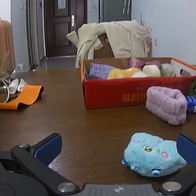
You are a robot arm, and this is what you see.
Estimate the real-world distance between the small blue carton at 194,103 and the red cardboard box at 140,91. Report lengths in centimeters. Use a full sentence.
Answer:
The straight-line distance between the small blue carton at 194,103 and the red cardboard box at 140,91 is 12.8 centimeters.
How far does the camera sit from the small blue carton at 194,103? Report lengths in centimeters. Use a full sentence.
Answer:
From the viewpoint of this photo, the small blue carton at 194,103 is 35.8 centimeters away.
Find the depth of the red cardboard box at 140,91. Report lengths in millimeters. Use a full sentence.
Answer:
From where the picture was taken, the red cardboard box at 140,91 is about 401 millimeters away.
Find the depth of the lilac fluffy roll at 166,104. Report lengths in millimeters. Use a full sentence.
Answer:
The depth of the lilac fluffy roll at 166,104 is 330 millimeters.
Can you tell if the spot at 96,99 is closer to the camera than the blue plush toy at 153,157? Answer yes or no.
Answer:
no
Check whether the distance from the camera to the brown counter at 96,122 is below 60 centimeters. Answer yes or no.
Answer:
yes
